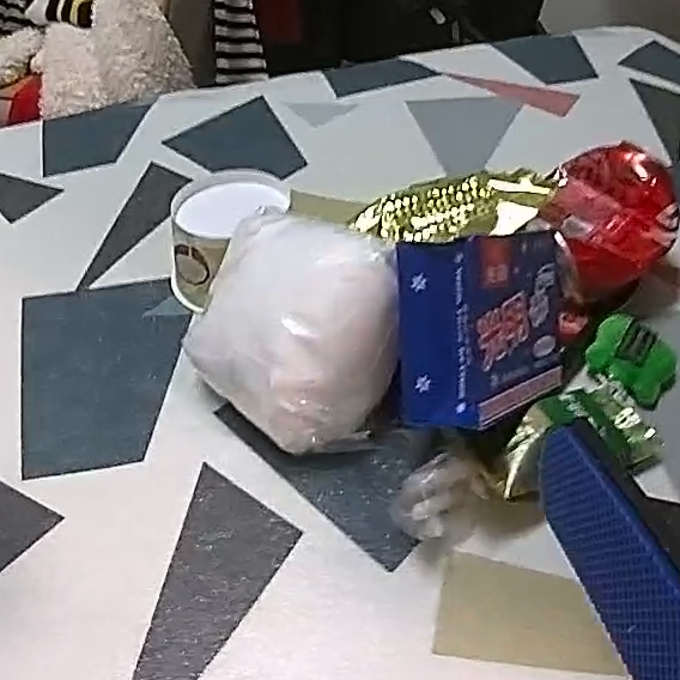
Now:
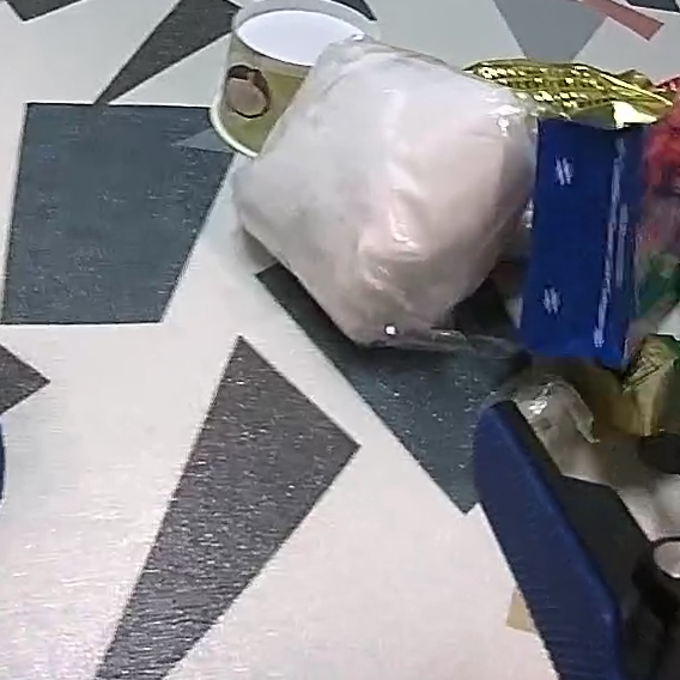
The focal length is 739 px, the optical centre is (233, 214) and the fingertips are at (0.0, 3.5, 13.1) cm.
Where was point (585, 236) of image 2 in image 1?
[441, 331]
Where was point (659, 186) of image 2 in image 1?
[501, 289]
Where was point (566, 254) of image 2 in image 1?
[430, 347]
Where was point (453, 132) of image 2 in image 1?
[330, 281]
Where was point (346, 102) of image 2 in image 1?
[251, 270]
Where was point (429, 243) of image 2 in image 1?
[326, 370]
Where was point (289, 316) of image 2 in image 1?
[241, 441]
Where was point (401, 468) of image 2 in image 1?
[338, 544]
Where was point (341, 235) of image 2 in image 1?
[258, 376]
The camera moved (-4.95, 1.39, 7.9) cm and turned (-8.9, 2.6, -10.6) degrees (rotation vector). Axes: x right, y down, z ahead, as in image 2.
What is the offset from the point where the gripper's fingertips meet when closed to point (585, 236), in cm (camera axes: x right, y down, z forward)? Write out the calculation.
In image 1: (441, 331)
Lens distortion: too large to triangulate
Depth ≈ 22.0 cm
Right of the camera ≈ 11.4 cm
Down from the camera ≈ 0.7 cm
Offset = (right, down, depth) - fingertips = (11.4, 0.7, 22.0) - (0.0, 3.5, 13.1) = (11.4, -2.8, 8.9) cm
Would the fingertips close on that exact spot? no
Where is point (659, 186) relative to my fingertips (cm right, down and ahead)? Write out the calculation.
In image 1: (501, 289)
Lens distortion: too large to triangulate
Depth ≈ 22.9 cm
Right of the camera ≈ 15.0 cm
Down from the camera ≈ -1.0 cm
Offset = (right, down, depth) - fingertips = (15.0, -1.0, 22.9) - (0.0, 3.5, 13.1) = (15.0, -4.5, 9.8) cm
Would the fingertips close on that exact spot? no
